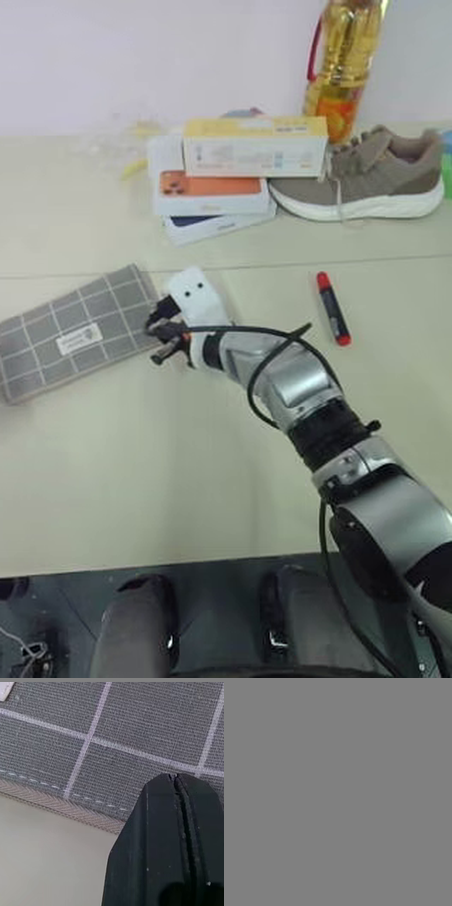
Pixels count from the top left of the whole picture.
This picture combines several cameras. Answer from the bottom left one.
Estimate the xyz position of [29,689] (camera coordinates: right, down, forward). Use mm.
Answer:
(-30, -38, 116)

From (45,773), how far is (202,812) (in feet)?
0.194

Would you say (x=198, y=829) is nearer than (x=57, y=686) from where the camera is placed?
Yes

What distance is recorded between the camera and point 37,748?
11.1 centimetres

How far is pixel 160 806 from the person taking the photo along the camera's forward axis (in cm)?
7.1

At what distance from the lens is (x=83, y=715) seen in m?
0.109

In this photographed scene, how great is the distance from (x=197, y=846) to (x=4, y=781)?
7.8 centimetres

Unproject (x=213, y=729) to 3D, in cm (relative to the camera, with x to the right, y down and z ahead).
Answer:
(3.1, -2.0, 9.7)

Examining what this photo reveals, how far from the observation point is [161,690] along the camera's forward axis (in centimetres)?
10.4

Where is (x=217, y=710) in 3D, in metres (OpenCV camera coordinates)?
(0.033, -0.026, 0.098)

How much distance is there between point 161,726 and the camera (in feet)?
0.334

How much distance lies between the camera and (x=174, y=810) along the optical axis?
0.231 ft

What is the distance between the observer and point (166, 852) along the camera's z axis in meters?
0.061

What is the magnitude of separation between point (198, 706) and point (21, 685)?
6.4cm

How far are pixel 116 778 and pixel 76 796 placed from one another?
0.014 meters

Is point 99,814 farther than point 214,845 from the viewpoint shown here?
Yes

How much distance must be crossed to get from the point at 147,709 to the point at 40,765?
0.131 feet

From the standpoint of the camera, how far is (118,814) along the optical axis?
3.97 inches

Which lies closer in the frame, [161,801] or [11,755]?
[161,801]

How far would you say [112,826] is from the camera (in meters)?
0.106
